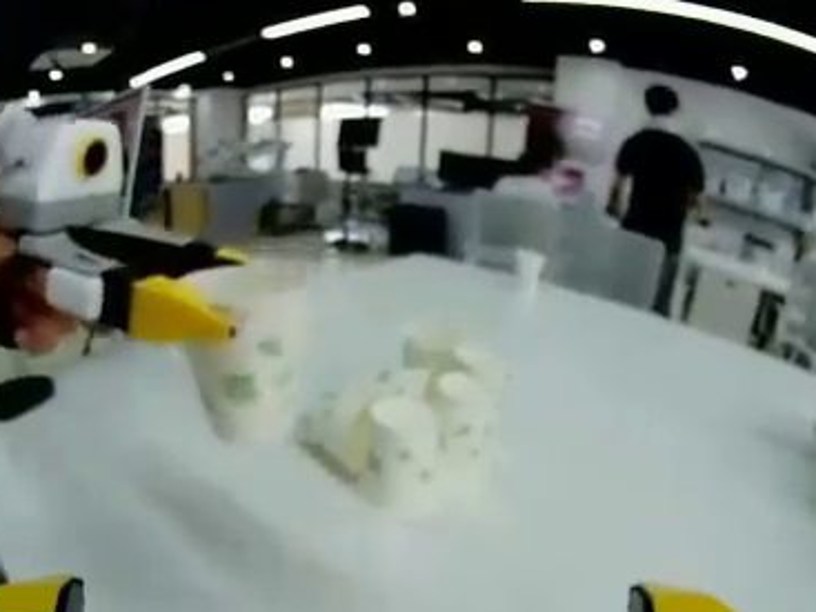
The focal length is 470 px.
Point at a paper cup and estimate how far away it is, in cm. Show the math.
Pixel: (247, 374)
Edge pixels: (187, 351), (305, 351)
Apparent size = 305 - 187 = 118 px
True size ≈ 6.0 cm
Distance = focal length × true size / apparent size = 470 × 6.0 / 118 = 23.9 cm
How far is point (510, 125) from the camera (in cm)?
488.8
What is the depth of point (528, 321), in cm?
83.1
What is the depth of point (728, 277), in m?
1.962
